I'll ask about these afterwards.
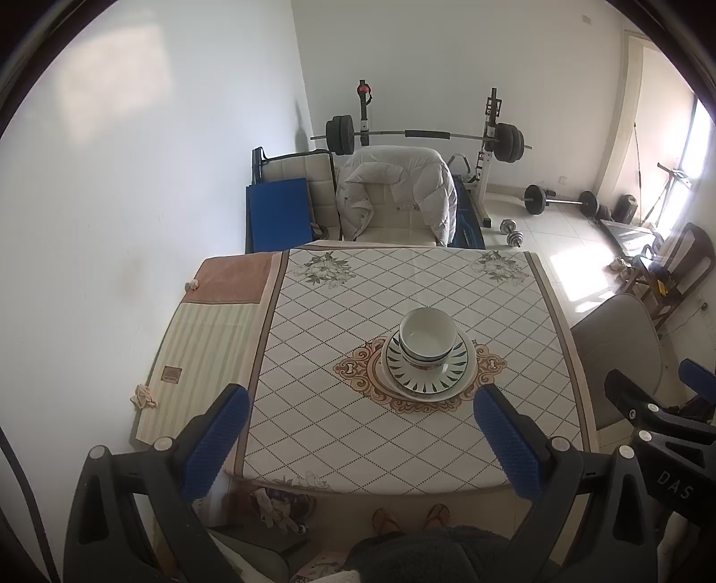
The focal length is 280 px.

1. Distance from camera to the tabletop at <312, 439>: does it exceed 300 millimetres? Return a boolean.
true
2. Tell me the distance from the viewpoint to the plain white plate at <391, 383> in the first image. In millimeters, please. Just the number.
549
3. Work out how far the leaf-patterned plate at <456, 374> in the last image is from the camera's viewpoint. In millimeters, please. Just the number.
547
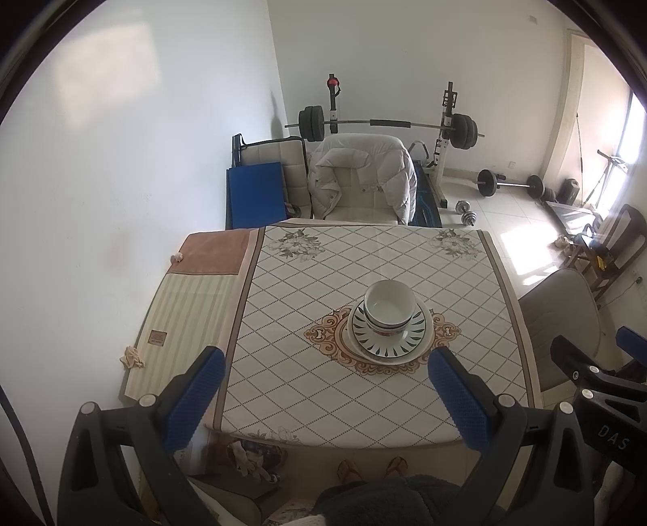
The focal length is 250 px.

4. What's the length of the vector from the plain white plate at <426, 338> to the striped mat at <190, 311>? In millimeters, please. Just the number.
685
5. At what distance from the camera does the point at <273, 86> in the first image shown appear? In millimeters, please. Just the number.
1242
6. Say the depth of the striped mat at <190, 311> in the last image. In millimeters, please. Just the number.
696
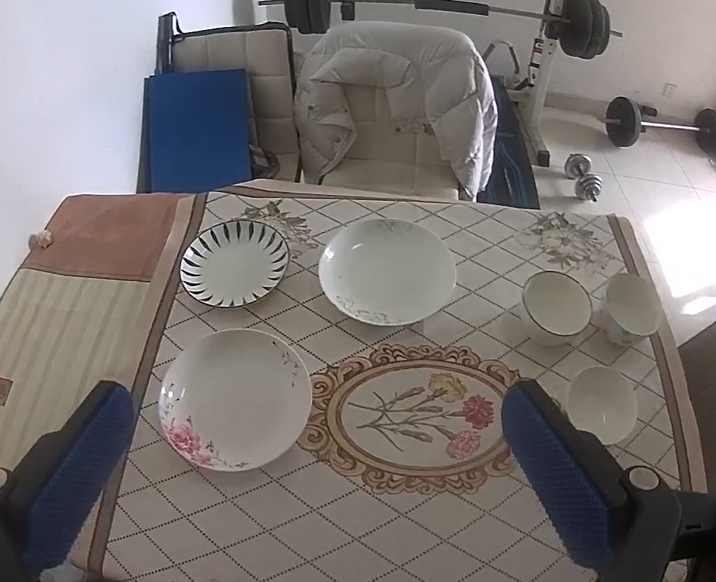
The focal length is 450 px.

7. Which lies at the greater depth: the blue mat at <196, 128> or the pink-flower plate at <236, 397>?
blue mat
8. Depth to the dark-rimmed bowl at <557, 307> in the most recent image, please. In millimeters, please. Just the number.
638
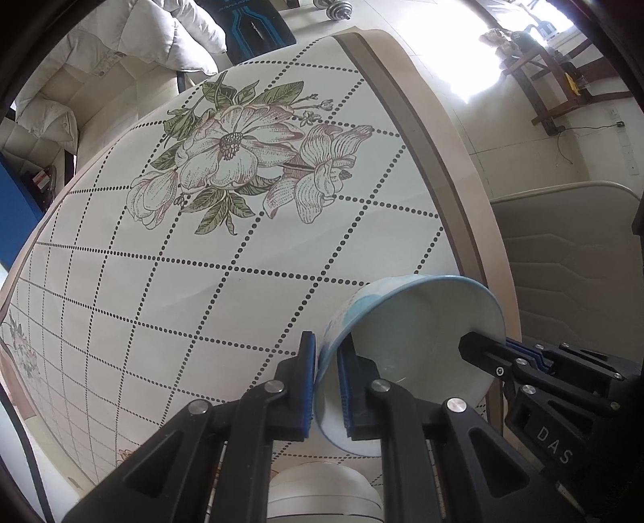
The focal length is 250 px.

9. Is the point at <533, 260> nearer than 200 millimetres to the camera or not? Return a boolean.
false
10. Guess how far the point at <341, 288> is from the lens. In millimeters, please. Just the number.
170
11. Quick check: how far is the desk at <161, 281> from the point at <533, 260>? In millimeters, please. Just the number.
494
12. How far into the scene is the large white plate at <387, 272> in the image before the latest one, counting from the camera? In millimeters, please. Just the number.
717
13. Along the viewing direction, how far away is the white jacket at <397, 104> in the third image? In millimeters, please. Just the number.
1190
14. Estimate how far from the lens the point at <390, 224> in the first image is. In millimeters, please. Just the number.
1369
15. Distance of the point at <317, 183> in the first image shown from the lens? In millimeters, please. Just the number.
1280
